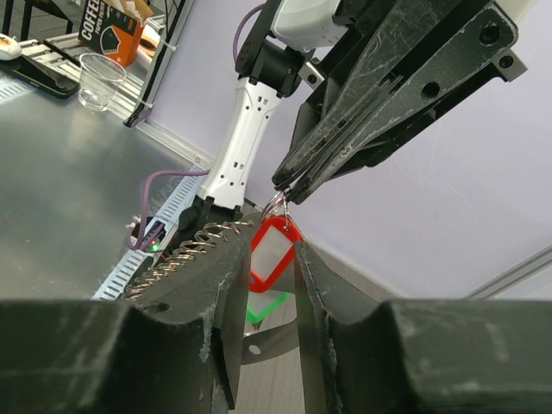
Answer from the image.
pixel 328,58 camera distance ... 8 in.
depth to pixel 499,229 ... 33 in.
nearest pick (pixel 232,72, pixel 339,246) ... Pixel 232,72.
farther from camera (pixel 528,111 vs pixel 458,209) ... Pixel 458,209.
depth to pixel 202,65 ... 28 in.
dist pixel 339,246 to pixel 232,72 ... 21 in.
